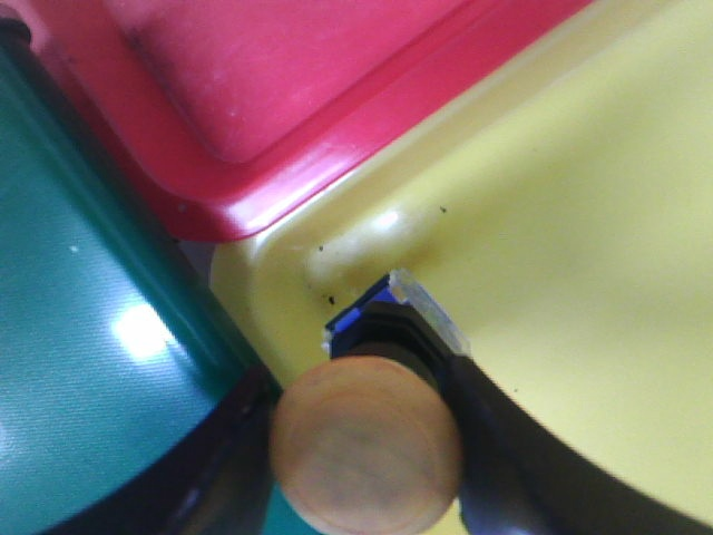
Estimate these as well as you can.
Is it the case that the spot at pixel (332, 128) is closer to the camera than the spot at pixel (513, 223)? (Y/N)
Y.
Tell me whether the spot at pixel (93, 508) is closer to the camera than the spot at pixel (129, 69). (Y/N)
Y.
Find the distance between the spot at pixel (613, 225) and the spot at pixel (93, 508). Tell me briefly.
approx 17.3cm
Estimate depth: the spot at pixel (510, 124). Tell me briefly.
It's 18.4cm away.
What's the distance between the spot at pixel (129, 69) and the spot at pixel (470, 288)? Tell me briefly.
Approximately 13.8cm.
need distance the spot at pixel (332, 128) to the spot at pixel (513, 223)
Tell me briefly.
Around 7.2cm, point to point.
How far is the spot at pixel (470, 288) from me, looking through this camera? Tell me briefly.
Somewhere near 19.5cm.
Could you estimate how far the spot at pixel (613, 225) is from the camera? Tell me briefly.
It's 18.6cm away.
